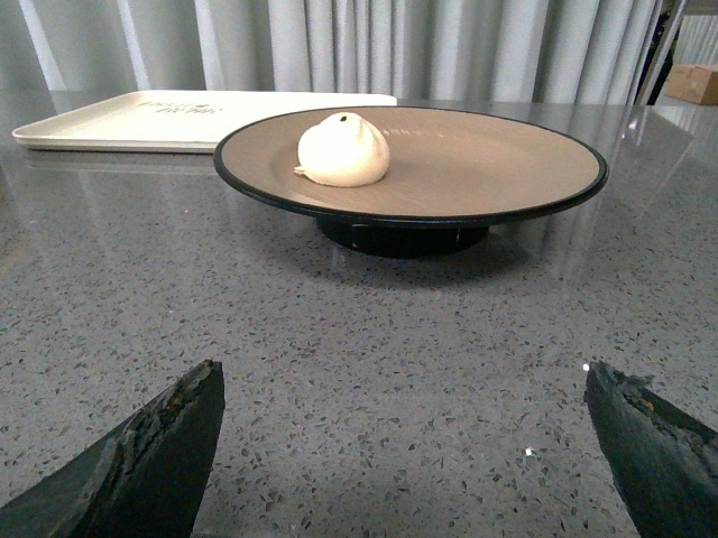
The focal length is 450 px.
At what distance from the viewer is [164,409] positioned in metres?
0.080

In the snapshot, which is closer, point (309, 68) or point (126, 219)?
point (126, 219)

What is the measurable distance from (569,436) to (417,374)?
55 millimetres

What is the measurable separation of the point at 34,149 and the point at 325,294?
406mm

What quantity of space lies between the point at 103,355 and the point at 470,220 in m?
0.160

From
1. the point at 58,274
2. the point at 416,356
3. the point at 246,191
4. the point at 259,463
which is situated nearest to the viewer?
the point at 259,463

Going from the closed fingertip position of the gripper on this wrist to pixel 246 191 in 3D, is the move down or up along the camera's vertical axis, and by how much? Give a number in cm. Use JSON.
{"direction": "up", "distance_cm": 6.2}

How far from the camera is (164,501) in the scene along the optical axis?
7.7cm

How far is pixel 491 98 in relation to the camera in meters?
0.719

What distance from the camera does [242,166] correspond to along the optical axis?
0.249 metres

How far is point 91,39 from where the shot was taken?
2.394 feet

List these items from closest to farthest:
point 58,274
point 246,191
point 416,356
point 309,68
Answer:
point 416,356 → point 246,191 → point 58,274 → point 309,68

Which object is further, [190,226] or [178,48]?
[178,48]

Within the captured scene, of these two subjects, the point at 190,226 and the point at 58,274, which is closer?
the point at 58,274

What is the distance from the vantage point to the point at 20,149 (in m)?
0.448

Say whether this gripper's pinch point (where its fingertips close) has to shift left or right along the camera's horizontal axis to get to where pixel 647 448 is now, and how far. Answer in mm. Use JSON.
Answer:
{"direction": "right", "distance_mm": 44}

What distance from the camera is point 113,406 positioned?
0.518ft

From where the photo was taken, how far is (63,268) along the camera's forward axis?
0.799ft

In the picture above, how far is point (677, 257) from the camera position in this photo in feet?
0.834

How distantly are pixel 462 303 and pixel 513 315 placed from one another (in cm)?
2.4

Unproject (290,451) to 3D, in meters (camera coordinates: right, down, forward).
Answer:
(-0.022, 0.056, 0.141)

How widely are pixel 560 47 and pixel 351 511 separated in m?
0.738

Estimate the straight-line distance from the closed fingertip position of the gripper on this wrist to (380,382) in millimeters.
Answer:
70

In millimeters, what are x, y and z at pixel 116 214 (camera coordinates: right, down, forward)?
(-169, -42, 308)

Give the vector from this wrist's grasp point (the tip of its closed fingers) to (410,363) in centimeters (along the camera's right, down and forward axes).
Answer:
(1.2, 1.3, 7.6)

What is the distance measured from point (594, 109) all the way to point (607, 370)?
67.6 cm

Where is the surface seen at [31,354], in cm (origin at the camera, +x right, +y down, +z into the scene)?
(-13.5, 3.3, 18.2)
